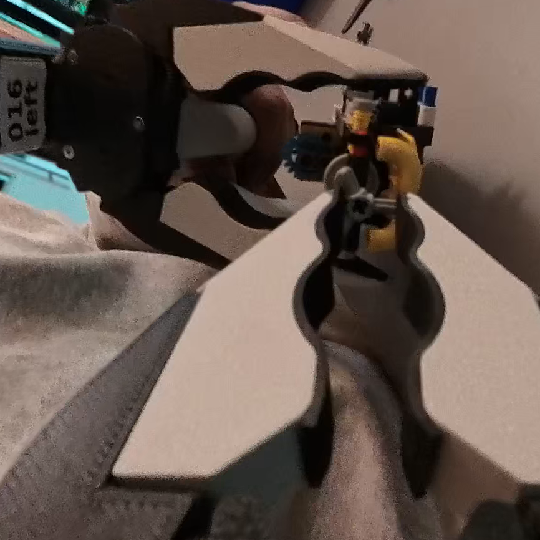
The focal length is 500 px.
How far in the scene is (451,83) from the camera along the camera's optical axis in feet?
0.92

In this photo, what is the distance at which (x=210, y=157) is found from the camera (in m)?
0.26

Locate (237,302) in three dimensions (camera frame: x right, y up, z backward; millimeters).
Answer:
(-5, -5, -96)

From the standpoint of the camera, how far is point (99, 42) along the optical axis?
8.64 inches

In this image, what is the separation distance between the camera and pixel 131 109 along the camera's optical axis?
0.22 meters

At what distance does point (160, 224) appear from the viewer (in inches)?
9.20

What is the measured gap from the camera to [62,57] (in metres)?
0.23

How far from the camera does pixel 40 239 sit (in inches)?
12.80

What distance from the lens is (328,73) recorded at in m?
0.17

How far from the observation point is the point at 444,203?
0.828 feet

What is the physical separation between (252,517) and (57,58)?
0.23 m

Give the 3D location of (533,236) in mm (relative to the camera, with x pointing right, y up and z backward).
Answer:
(111, 15, -193)

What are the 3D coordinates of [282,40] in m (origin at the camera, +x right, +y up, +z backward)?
(0.006, 0.085, -0.182)
